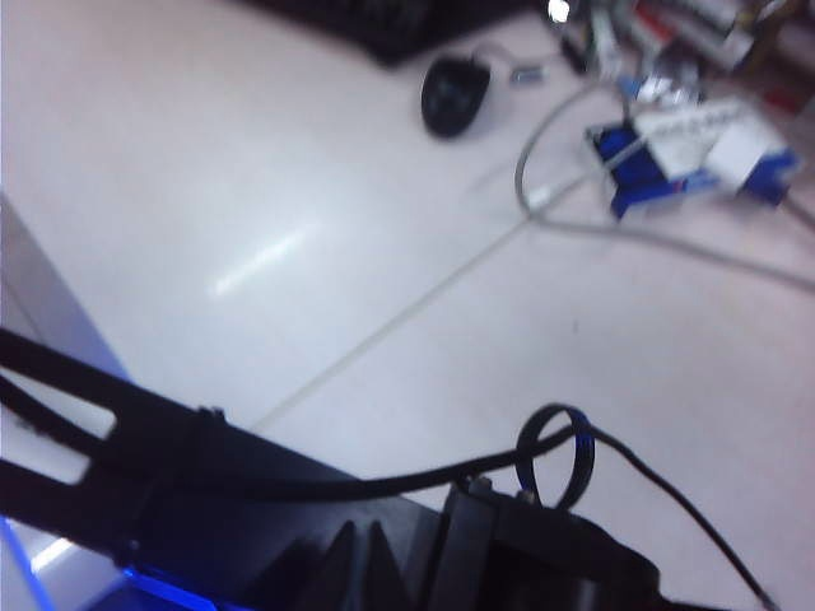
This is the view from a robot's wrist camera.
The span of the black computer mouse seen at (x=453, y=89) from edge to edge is 5.9 centimetres.
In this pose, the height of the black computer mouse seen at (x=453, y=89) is 3.6 centimetres.
